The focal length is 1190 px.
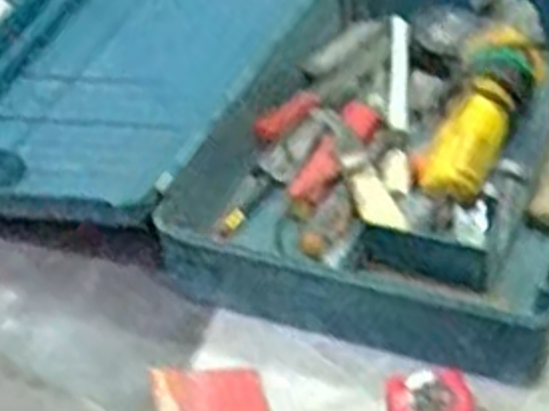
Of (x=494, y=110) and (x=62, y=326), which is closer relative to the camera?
(x=62, y=326)

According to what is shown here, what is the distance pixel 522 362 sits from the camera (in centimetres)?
92.0

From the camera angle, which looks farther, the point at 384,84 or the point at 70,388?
the point at 384,84

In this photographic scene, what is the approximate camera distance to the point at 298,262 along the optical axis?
99.7 centimetres

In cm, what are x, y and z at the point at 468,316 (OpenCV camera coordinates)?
(15.3, 8.7, 93.0)

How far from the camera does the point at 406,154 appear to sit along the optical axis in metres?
1.10

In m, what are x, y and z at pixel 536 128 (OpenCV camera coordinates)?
(0.245, -0.072, 1.110)

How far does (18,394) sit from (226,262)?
20.7cm

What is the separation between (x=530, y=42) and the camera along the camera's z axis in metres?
1.17

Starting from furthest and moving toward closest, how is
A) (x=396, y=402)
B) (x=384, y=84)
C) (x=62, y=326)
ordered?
(x=384, y=84) > (x=62, y=326) > (x=396, y=402)

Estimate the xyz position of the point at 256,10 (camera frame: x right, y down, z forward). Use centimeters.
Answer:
(-1.8, -20.2, 125.2)

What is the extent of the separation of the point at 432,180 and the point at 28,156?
14.29 inches

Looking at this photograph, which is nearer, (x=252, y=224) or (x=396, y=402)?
(x=396, y=402)

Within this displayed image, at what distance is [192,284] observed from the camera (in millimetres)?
1023

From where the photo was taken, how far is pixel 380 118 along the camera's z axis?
1176 mm

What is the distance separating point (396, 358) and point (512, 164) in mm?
260

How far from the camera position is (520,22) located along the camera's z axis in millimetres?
1178

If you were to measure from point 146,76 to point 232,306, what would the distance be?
0.985 ft

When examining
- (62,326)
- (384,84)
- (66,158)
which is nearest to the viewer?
(62,326)

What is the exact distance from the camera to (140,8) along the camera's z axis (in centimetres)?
131.0

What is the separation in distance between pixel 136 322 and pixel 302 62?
0.35m

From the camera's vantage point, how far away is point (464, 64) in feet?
3.74

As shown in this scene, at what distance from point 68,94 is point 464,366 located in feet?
1.66
